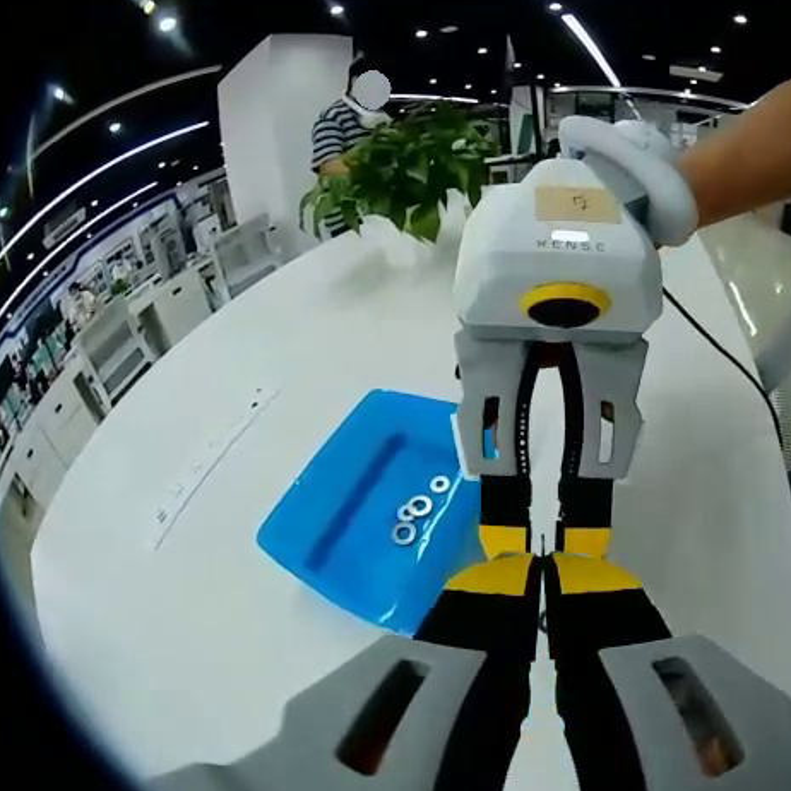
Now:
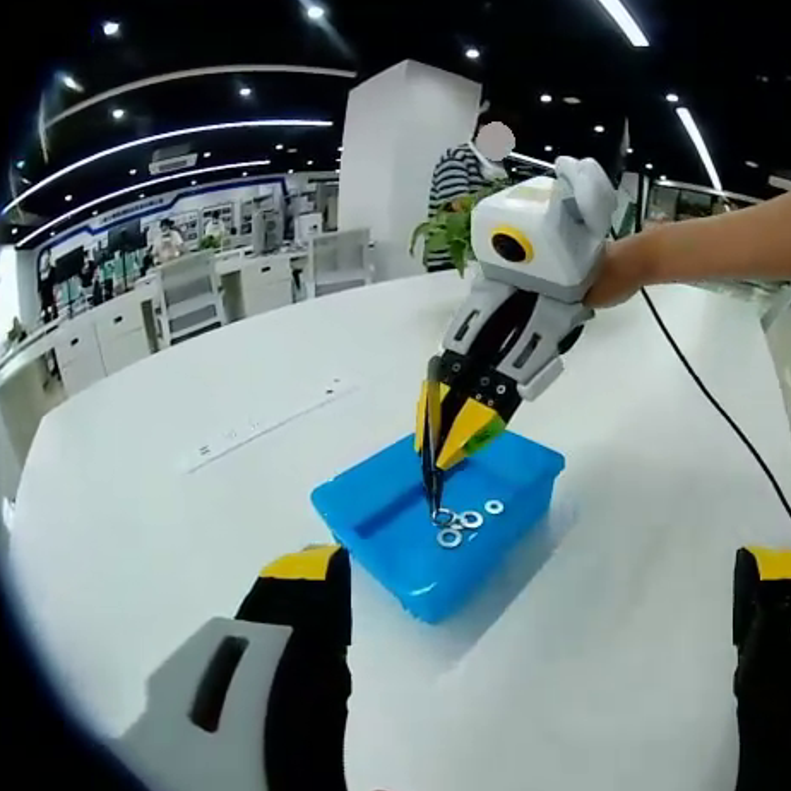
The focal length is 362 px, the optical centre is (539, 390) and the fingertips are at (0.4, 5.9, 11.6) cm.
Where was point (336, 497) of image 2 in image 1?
[283, 528]
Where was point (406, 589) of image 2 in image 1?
[378, 614]
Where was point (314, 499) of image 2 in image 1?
[261, 540]
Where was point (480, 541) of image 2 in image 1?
[438, 529]
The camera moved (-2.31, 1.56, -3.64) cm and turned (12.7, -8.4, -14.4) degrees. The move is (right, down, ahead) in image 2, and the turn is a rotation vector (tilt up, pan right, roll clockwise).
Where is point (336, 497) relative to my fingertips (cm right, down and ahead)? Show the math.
Match in image 1: (283, 528)
Lens distortion: large, but it mostly cancels out here
Without the rotation = (283, 528) rotated by (-12.7, 8.4, 14.4) degrees = (302, 545)
Parallax in y = 545 - 497 = 48 px
Pixels from centre = 545 - 390 = 155 px
Depth = (focal length · move down - pixels from centre · move ahead) / parallax = (362 · 1.56 - 155 · (-3.64)) / 48 = (564.72 - (-564.2)) / 48 = 1128.92 / 48 = 23.5 cm
Right of the camera ≈ -15.4 cm
Down from the camera ≈ 8.1 cm
From the fingertips = (right, down, depth) - fingertips = (-15.4, 8.1, 23.5) - (0.4, 5.9, 11.6) = (-15.8, 2.2, 11.9) cm
If I closed now, would that point be between the fingertips? no
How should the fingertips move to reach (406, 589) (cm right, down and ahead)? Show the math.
Match in image 1: (378, 614)
Lens distortion: too large to triangulate
Estimated depth ≈ 16.4 cm
Right of the camera ≈ -7.2 cm
Down from the camera ≈ 10.8 cm
From the fingertips = (right, down, depth) - fingertips = (-7.2, 10.8, 16.4) - (0.4, 5.9, 11.6) = (-7.6, 4.9, 4.8) cm
If I closed now, would that point be between the fingertips? no
